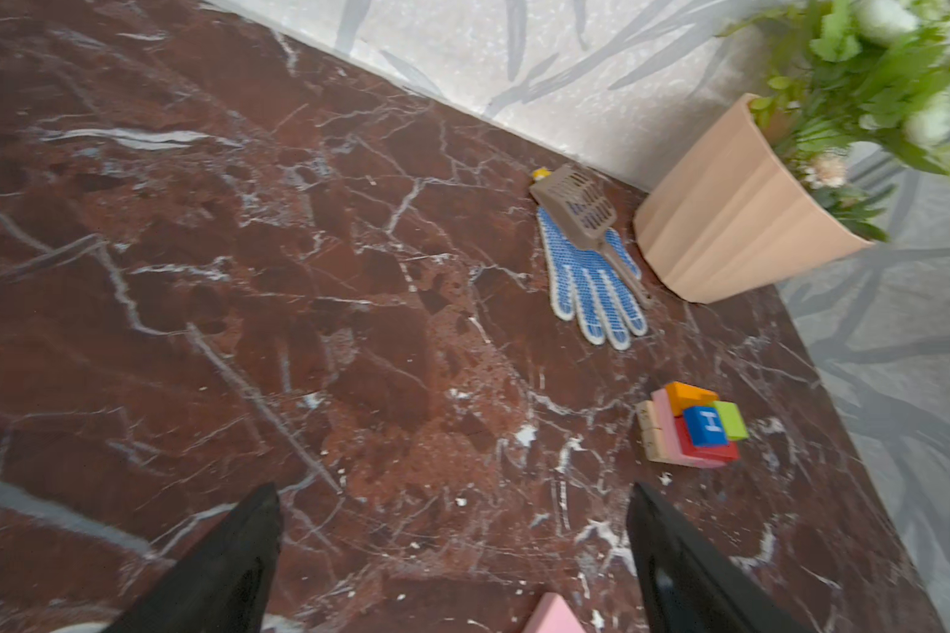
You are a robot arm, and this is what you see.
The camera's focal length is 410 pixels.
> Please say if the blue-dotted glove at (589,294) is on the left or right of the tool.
right
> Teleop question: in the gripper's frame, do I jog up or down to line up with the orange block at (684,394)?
down
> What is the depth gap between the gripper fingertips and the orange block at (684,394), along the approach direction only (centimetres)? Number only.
23.6
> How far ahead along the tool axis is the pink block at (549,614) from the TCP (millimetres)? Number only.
84
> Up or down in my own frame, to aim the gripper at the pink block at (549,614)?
down
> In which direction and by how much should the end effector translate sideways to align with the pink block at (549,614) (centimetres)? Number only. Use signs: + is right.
6.4
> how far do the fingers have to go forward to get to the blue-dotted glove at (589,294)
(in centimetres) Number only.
33.5
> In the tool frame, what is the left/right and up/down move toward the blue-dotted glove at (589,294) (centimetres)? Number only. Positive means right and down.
(15.5, 14.2)
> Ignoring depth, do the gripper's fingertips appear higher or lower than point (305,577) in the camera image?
higher
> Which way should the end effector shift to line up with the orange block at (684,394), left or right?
right
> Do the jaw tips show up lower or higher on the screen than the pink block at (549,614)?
higher
